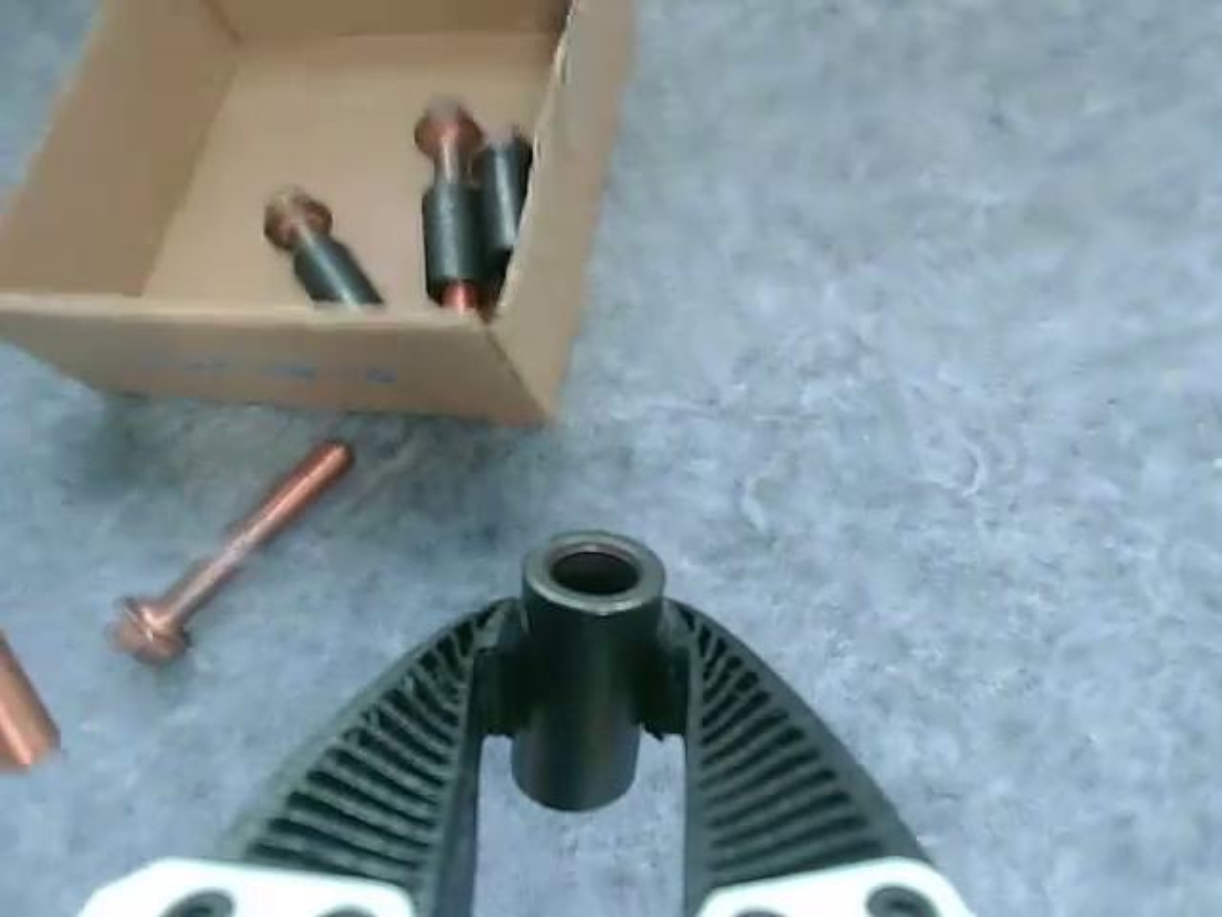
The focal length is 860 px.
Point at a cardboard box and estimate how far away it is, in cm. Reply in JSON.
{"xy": [142, 277], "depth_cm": 27.7}
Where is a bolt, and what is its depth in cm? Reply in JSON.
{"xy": [149, 629], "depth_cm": 21.7}
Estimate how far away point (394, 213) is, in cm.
26.8
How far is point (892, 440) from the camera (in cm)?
20.8
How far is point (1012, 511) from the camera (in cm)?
19.5
